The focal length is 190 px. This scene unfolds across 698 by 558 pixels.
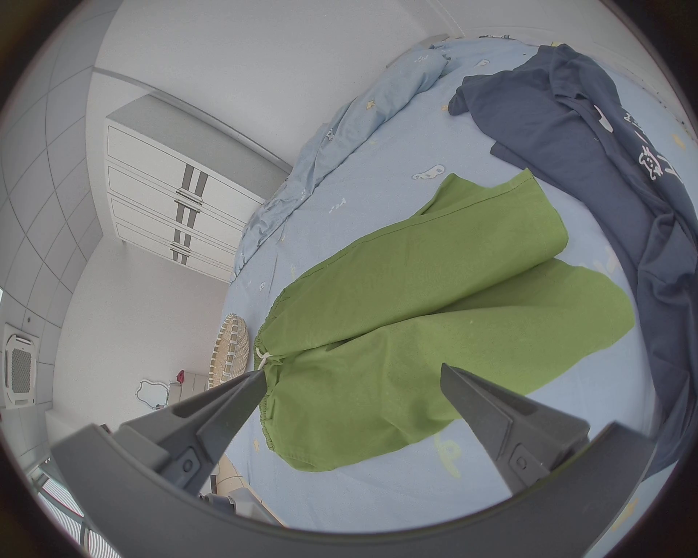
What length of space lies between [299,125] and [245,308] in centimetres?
142.5

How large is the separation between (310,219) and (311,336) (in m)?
0.379

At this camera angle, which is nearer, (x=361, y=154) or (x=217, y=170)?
(x=361, y=154)

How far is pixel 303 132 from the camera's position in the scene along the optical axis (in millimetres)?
1258

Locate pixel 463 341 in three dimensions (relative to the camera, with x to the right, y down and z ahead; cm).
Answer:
(8.9, 4.7, 12.7)

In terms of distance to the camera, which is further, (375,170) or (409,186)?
(375,170)

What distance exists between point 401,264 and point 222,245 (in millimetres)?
1969

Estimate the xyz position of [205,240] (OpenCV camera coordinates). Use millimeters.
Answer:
(-1393, -380, 1561)

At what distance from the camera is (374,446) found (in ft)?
0.502

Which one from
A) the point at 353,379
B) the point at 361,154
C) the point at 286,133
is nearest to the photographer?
the point at 353,379

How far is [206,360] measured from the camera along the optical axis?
230.3 centimetres

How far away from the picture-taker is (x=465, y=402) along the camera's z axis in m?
0.063

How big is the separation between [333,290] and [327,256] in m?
0.139

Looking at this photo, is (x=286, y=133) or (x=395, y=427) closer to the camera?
(x=395, y=427)

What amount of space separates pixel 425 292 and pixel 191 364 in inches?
132.79

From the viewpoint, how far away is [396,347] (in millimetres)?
167

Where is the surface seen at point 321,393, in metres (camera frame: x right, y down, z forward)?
(-0.034, 0.151, 0.224)

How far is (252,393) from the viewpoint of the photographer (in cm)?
7.3

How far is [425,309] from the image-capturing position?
0.162 metres

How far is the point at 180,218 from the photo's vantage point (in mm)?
1291

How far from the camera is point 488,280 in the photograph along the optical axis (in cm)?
12.8

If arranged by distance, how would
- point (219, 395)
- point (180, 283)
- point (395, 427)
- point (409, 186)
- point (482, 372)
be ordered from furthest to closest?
point (180, 283) → point (409, 186) → point (395, 427) → point (482, 372) → point (219, 395)

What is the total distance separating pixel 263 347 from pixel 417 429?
0.332 m
